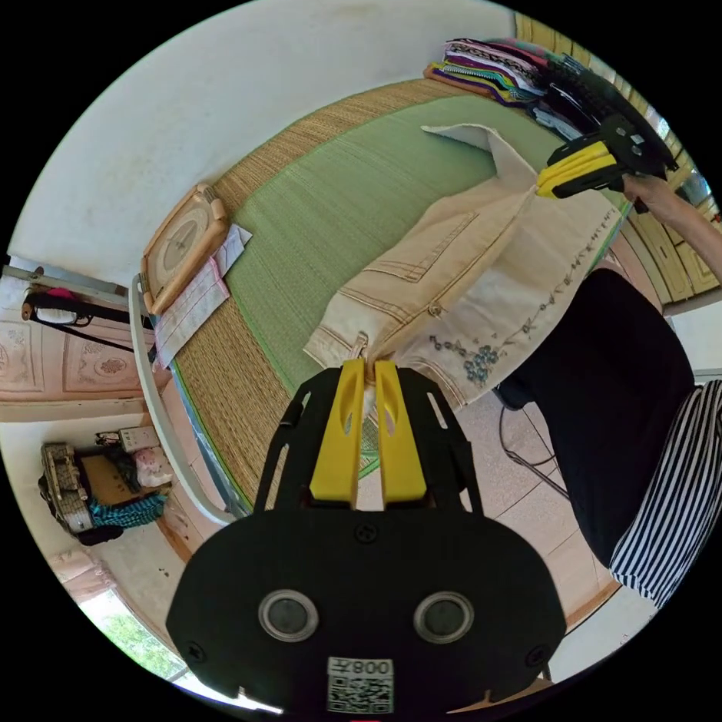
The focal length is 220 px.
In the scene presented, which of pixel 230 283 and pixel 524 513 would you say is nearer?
pixel 230 283

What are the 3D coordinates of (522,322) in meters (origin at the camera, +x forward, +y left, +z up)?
(0.308, -0.280, 0.069)

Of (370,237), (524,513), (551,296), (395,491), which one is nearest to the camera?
(395,491)

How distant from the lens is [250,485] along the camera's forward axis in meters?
0.413

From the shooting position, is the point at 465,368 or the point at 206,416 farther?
the point at 206,416

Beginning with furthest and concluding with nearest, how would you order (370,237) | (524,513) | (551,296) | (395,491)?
(524,513)
(370,237)
(551,296)
(395,491)

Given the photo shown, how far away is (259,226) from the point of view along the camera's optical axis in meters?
0.463

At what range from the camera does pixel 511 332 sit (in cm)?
31.4

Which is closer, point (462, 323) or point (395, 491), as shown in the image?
point (395, 491)

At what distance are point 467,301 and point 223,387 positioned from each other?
545mm

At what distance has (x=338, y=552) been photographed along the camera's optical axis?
4.0 centimetres

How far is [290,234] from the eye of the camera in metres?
0.442

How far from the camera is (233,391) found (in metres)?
0.443

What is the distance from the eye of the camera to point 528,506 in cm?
80.6

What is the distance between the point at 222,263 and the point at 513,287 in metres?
0.666

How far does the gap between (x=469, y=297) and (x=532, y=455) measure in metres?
1.044

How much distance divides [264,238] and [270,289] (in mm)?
150

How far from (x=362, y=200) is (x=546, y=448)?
4.355ft

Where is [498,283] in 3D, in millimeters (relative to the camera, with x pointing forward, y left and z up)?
(322, -241, 141)

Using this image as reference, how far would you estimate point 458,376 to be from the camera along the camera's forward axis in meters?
0.328

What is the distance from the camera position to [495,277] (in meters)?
0.324

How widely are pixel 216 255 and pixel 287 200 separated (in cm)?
24.4

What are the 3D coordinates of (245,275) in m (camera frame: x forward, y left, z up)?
(0.458, 0.279, 0.208)
